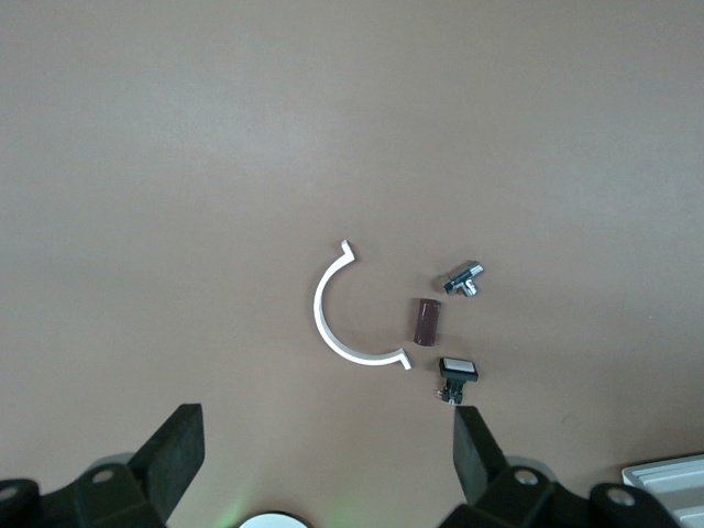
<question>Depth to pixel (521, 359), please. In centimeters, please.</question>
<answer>60.8</answer>
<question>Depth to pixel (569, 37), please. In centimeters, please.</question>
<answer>53.7</answer>
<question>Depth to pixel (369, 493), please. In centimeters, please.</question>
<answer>65.7</answer>
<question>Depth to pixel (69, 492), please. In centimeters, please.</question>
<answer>10.4</answer>
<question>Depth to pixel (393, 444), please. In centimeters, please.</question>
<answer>64.2</answer>
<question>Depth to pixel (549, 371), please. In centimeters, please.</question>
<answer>60.8</answer>
